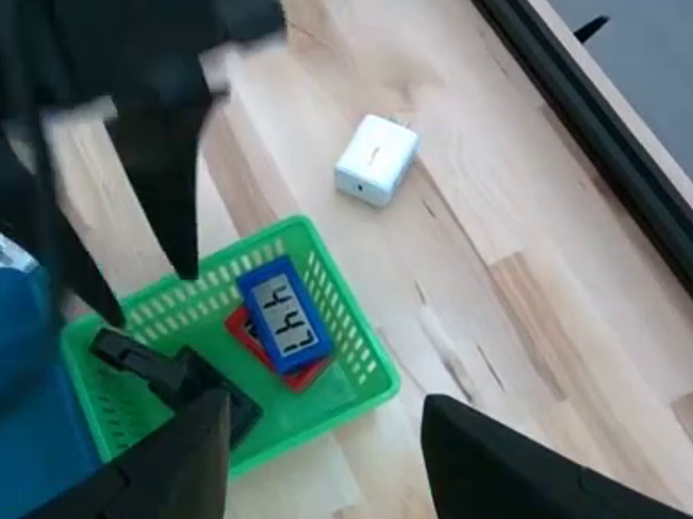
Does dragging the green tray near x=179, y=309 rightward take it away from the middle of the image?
no
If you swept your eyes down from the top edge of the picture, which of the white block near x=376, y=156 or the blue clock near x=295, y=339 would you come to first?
the white block
